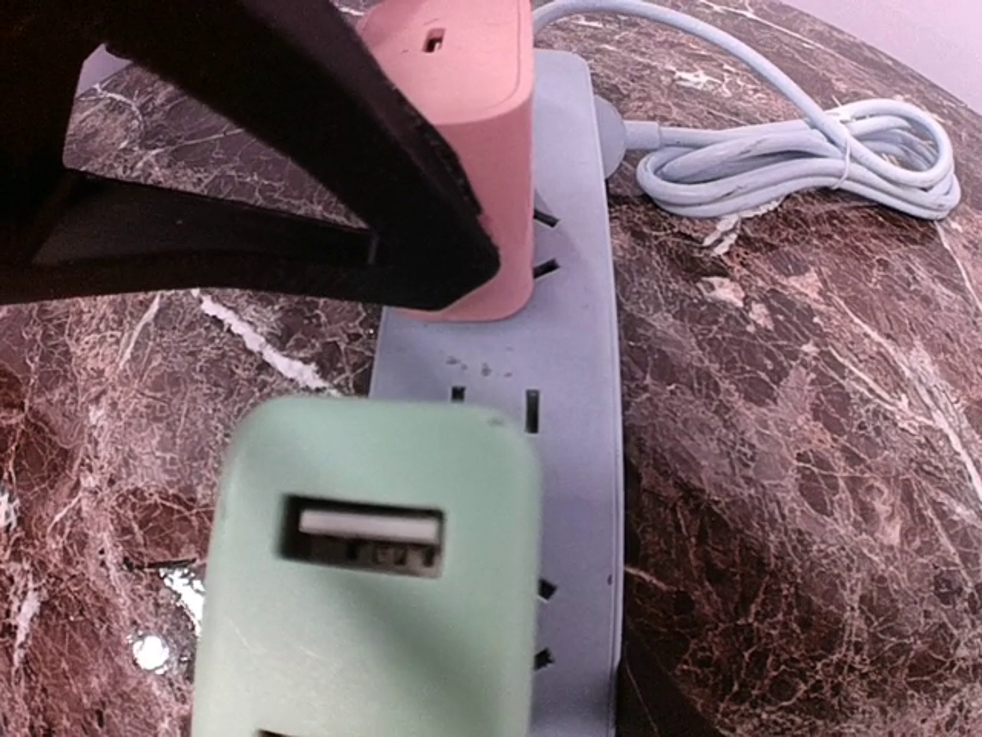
The power strip located at column 543, row 367: nearer than 0.081 metres to the end effector's fingertips? -> yes
How far from the tips of my gripper is the pink plug in metres? Digits only. -> 0.099
